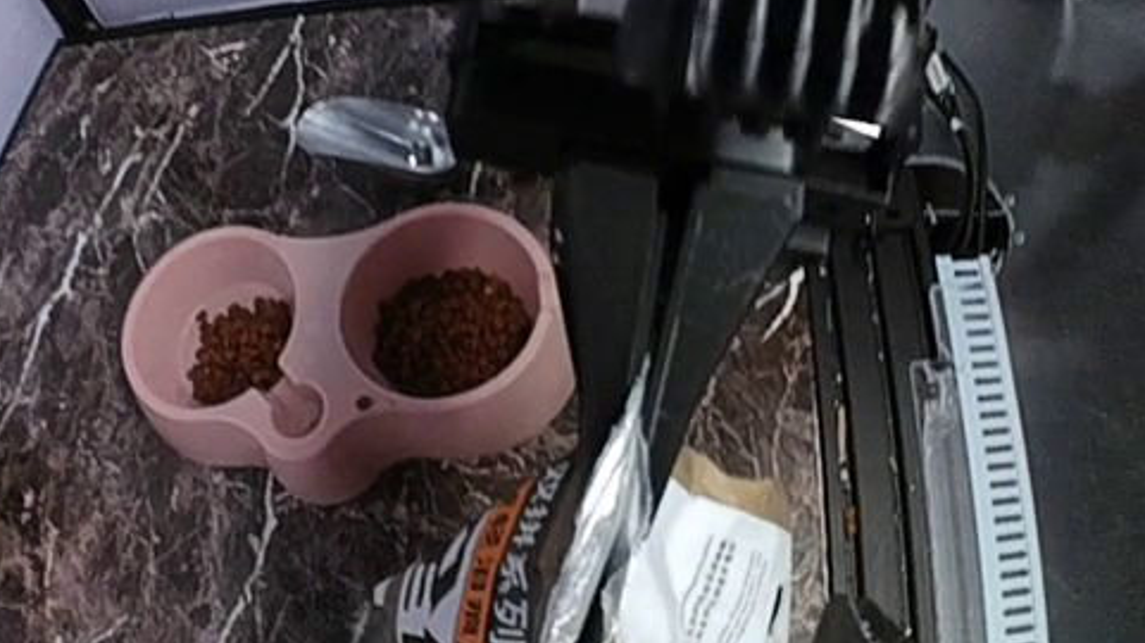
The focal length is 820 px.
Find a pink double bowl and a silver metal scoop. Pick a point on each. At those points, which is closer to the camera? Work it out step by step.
Pink double bowl: pixel (329, 425), depth ~ 42.7 cm
Silver metal scoop: pixel (377, 132), depth ~ 54.3 cm
Depths: 42.7 < 54.3
Closer: pink double bowl
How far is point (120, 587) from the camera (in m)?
0.43
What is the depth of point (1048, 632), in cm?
36.9
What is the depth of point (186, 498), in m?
0.46
